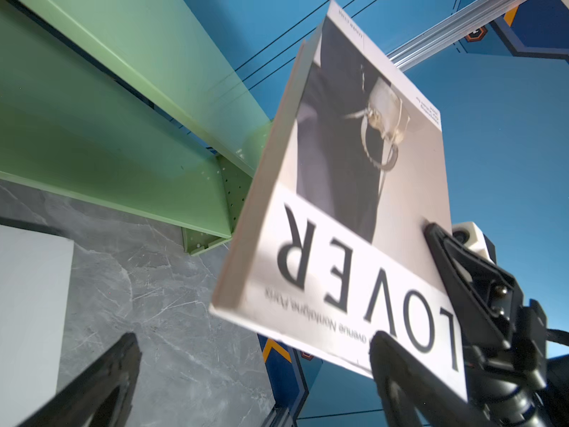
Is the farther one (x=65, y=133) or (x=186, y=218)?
(x=186, y=218)

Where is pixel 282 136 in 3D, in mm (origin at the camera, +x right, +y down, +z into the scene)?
(-2, -42, 138)

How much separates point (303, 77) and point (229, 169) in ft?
1.329

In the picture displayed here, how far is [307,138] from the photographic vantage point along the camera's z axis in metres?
0.142

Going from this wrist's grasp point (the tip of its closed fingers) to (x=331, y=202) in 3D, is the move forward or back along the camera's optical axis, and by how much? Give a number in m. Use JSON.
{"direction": "forward", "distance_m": 0.047}

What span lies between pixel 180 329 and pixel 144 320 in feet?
0.265

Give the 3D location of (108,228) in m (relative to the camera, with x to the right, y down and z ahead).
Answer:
(-0.296, 0.024, 0.369)

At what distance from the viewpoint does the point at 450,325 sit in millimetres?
181

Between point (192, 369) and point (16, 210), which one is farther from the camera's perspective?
point (192, 369)

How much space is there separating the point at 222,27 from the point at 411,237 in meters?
0.470

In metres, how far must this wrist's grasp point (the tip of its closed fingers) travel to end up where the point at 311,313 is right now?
0.032

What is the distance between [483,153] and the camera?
0.623m

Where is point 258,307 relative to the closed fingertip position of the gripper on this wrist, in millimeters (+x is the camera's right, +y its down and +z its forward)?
(1, -13, 6)

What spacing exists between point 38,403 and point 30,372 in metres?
0.030

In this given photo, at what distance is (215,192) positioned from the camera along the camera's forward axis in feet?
1.604

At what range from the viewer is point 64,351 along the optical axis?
26.5cm

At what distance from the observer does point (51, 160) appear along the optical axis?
0.209 meters

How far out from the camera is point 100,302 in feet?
1.047

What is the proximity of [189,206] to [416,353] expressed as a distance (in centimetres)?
34.8

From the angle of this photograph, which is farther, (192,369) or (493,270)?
(192,369)

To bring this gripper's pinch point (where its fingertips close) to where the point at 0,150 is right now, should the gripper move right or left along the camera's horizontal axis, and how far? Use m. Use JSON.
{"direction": "left", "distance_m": 0.230}

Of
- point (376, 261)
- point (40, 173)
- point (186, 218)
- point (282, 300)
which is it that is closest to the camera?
point (282, 300)

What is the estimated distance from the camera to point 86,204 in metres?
0.347

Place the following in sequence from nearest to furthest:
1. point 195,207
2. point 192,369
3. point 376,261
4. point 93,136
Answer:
point 376,261 < point 93,136 < point 195,207 < point 192,369

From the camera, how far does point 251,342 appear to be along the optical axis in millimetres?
639

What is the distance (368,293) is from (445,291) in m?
0.084

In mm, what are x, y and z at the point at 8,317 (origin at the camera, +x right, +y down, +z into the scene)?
(-282, 100, 213)
